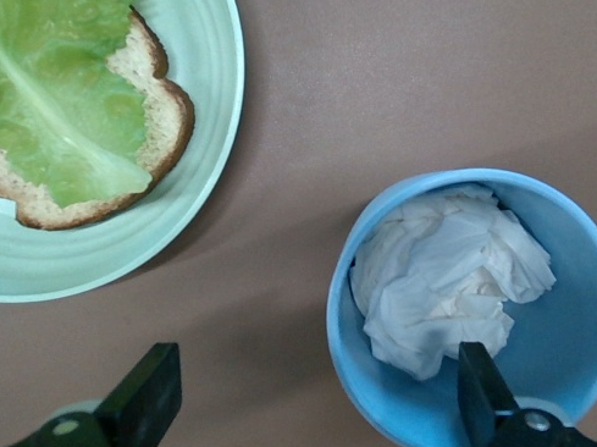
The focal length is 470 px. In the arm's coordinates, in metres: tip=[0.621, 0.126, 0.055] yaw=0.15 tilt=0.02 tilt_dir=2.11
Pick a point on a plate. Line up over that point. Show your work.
Plate: at (9, 263)
Spot straight below the gripper: (330, 293)
Error right in the picture ≈ -0.143 m
Error up in the picture ≈ 0.022 m
Picture right, in the arm's axes = (cos(yaw), sin(yaw)) = (cos(0.15), sin(0.15)) = (0.989, 0.149)
Picture up, in the arm's axes = (-sin(yaw), cos(yaw)) = (-0.149, 0.989)
Move = error right * picture right + error up * picture up = -0.143 * (0.989, 0.149) + 0.022 * (-0.149, 0.989) = (-0.145, 0.000) m
Goal = tip + move = (0.621, 0.126) + (-0.145, 0.000) = (0.476, 0.126) m
Distance to move = sqrt((-0.145)^2 + 0.000^2) = 0.145 m
Lined up already (within 0.02 m)? 0.145 >= 0.02, so no
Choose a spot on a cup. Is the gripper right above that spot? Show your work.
Cup: at (557, 360)
Spot straight below the gripper: (330, 293)
Error right in the picture ≈ 0.073 m
Error up in the picture ≈ 0.004 m
Picture right, in the arm's axes = (cos(yaw), sin(yaw)) = (cos(0.15), sin(0.15)) = (0.989, 0.149)
Picture up, in the arm's axes = (-sin(yaw), cos(yaw)) = (-0.149, 0.989)
Move = error right * picture right + error up * picture up = 0.073 * (0.989, 0.149) + 0.004 * (-0.149, 0.989) = (0.072, 0.015) m
Goal = tip + move = (0.621, 0.126) + (0.072, 0.015) = (0.693, 0.141) m
Distance to move = sqrt(0.072^2 + 0.015^2) = 0.074 m
Lined up (within 0.02 m)? 0.074 >= 0.02, so no
